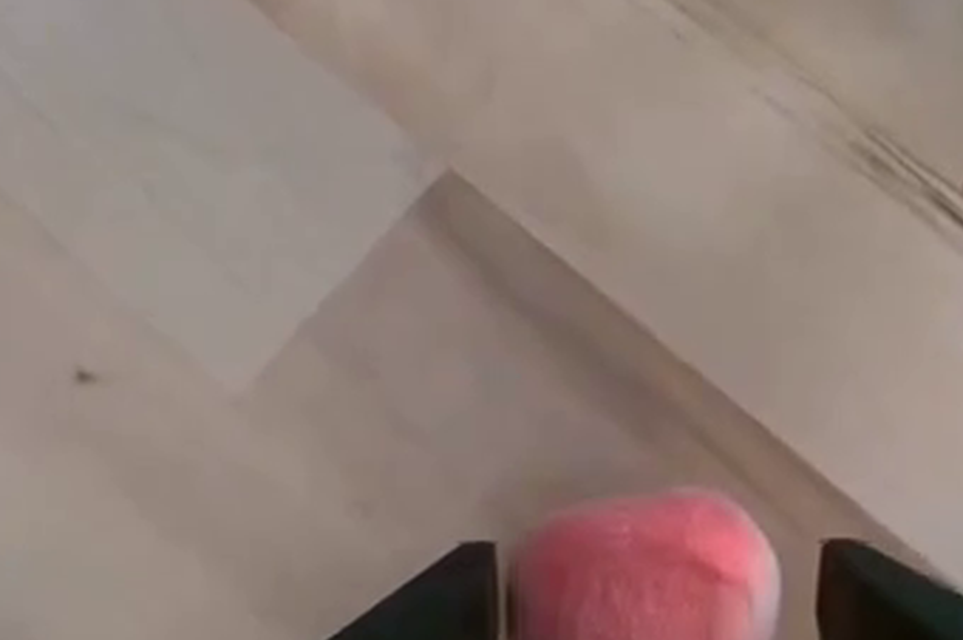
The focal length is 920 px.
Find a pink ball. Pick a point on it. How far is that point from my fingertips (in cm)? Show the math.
Where the fingertips would meet: pixel (672, 578), depth ≈ 10.9 cm
Pink ball: pixel (644, 579), depth ≈ 9.2 cm
Forward = object depth − fingertip depth = 9.2 − 10.9 = -1.7 cm
Right of the fingertips ≈ -0.4 cm
Down from the fingertips ≈ -0.3 cm
Straight-line distance = √(forward² + right² + down²) = √((-1.7)² + (-0.4)² + (-0.3)²) = 1.8 cm
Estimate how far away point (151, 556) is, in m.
0.121
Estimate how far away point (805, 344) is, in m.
0.125
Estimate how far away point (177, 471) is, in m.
0.123
